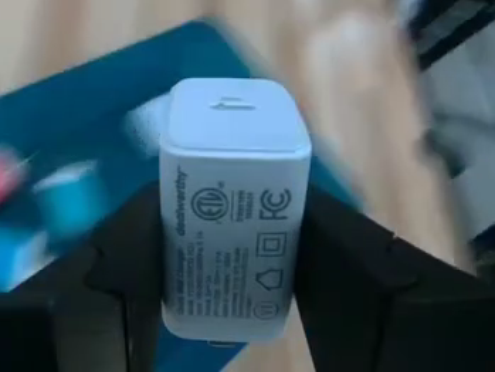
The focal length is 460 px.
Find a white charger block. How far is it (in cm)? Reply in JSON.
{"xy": [233, 139], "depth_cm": 7.8}
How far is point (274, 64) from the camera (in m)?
0.44
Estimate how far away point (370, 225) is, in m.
0.08
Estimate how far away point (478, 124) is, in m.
1.75
